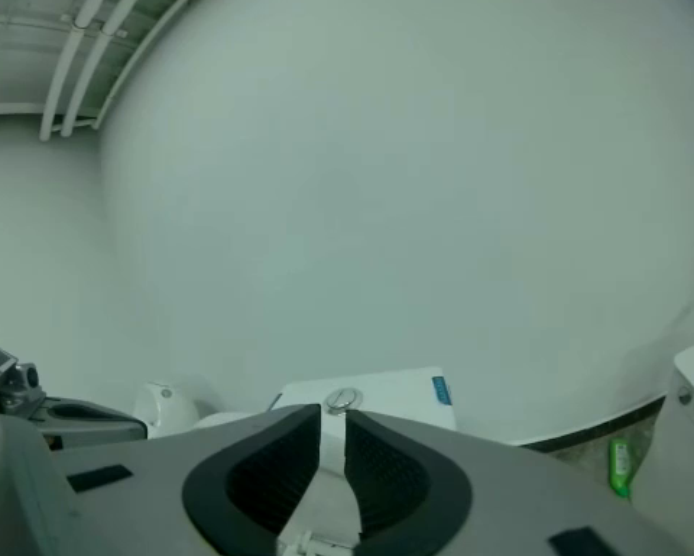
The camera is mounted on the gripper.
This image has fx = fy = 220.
<question>Estimate the camera's range to the spot at <508, 281>. Report lengths in cm. Reply in plain English.</question>
<answer>I'd estimate 49.4 cm.</answer>
<question>Estimate the real-world distance between the spot at <129, 351> and the spot at <320, 199>. Report lengths in cm. Reply in plain English.</question>
<answer>~171.3 cm</answer>
<question>Please estimate how far the spot at <201, 184> lies from the spot at <474, 369>. Report lengths in cm. Reply in plain English.</question>
<answer>It comes to 109.5 cm.</answer>
<question>Give the depth of the spot at <221, 183> relative to the camera. Report lengths in cm. Reply in plain English.</question>
<answer>Somewhere near 66.0 cm.</answer>
<question>Tell me the distance from the viewpoint to the spot at <474, 369>. Report lengths in cm. Reply in plain English.</question>
<answer>It's roughly 55.7 cm from the lens.</answer>
<question>Please tell me the depth of the spot at <285, 491> as seen from the camera. Report lengths in cm. Reply in plain English.</question>
<answer>Close to 6.1 cm.</answer>
